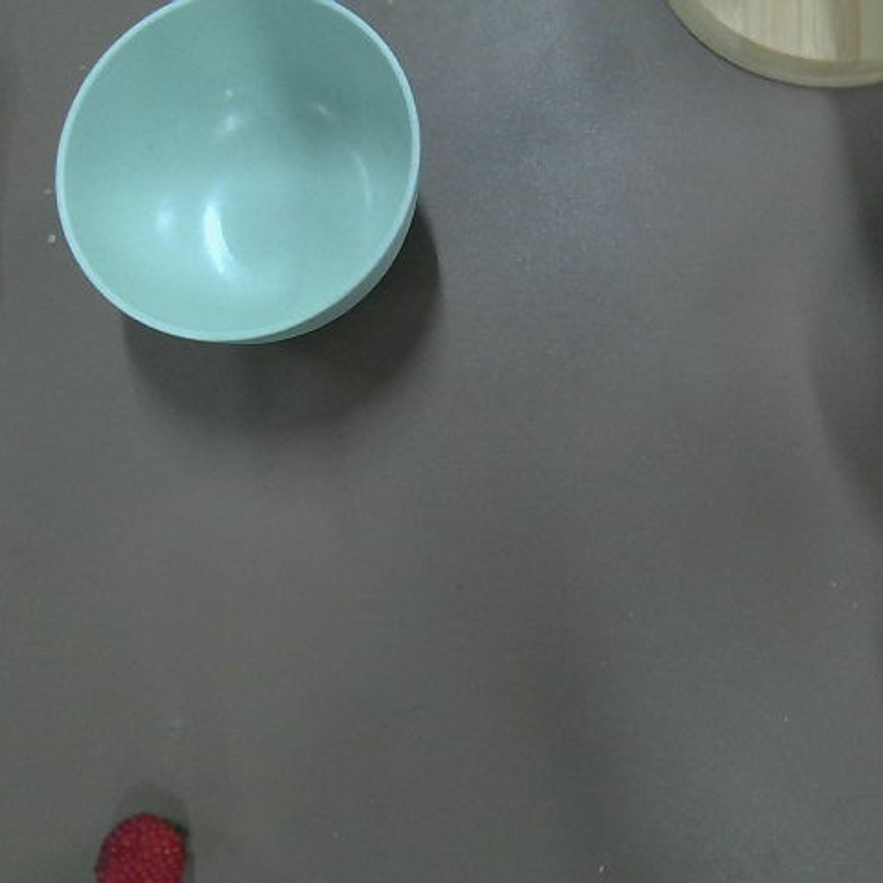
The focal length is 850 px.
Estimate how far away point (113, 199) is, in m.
0.33
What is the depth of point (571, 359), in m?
0.34
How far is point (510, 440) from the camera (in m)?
0.34
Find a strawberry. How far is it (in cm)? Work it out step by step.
Position in the image: (142, 850)
Edge pixels: (102, 848), (184, 848)
Span in pixels = 184 - 102 = 82 px
Physical span ≈ 2.9 cm
Distance = focal length * physical span / span in pixels = 850 * 2.9 / 82 = 30.1 cm
